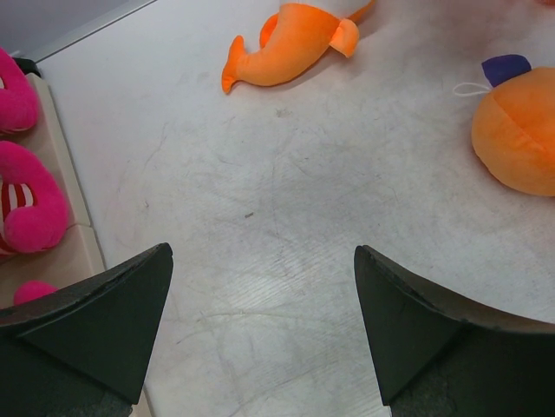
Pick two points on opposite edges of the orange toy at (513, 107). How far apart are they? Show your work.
Physical size ~ 11.8 cm
Endpoints: (513, 56), (513, 188)
Apparent size = 188 - 56 = 132 px
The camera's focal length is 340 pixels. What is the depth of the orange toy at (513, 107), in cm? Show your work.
Depth = focal length * physical size / apparent size = 340 * 11.8 / 132 = 30.4 cm
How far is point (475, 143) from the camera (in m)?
0.325
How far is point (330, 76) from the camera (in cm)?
41.0
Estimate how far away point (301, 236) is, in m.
0.363
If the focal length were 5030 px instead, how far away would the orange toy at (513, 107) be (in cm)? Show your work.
Depth = focal length * physical size / apparent size = 5030 * 11.8 / 132 = 449.7 cm
